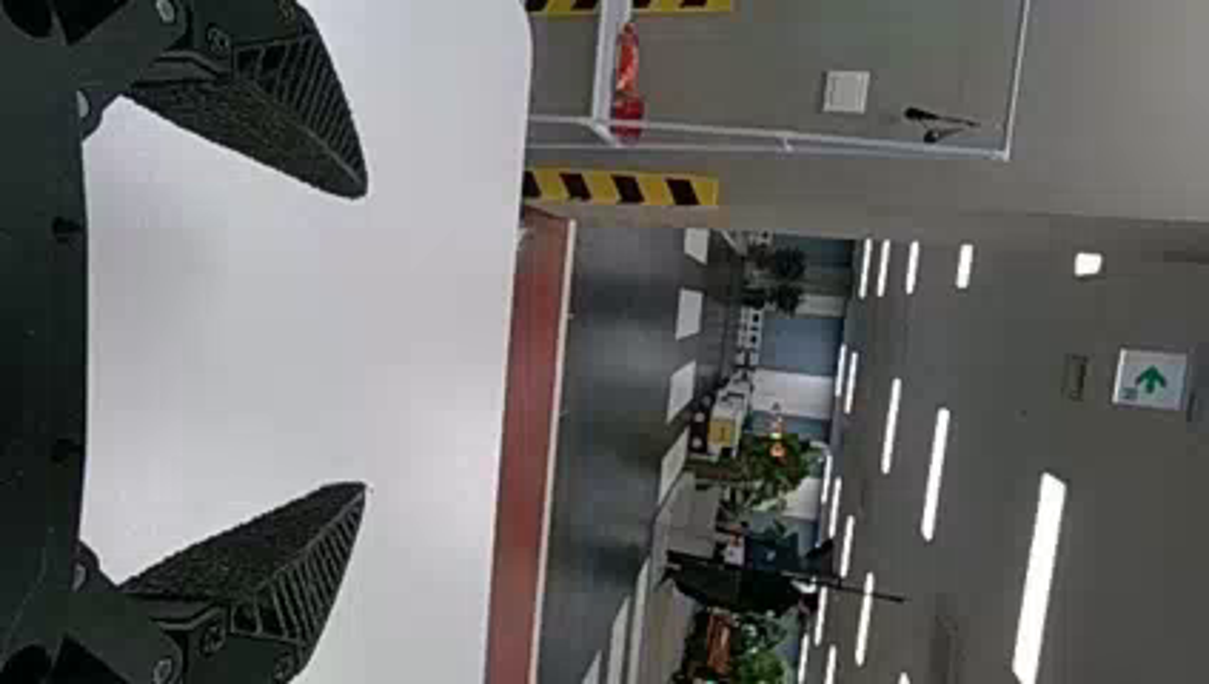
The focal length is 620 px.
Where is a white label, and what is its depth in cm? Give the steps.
Location: (1153, 371)
Endpoints: (1149, 405), (1154, 351)
Apparent size = sqrt((1154 - 1149)**2 + (405 - 351)**2) = 54 px
Real size ~ 22.0 cm
Distance = focal length * real size / apparent size = 620 * 22.0 / 54 = 252.6 cm
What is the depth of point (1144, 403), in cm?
248.6
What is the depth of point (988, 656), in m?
4.244
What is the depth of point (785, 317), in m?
12.345
